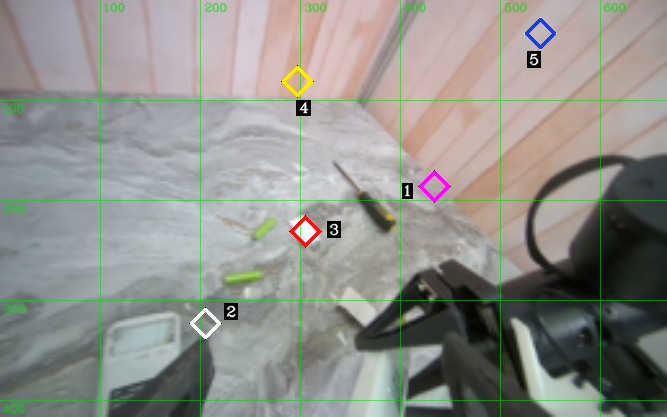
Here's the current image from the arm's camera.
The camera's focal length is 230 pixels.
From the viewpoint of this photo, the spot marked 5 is 525 millimeters away.
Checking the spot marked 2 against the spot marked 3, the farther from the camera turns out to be the spot marked 3.
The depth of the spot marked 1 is 675 millimeters.
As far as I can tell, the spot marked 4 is 619 millimeters from the camera.
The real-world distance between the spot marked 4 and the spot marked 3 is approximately 436 millimeters.
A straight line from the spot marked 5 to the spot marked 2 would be 827 millimeters long.
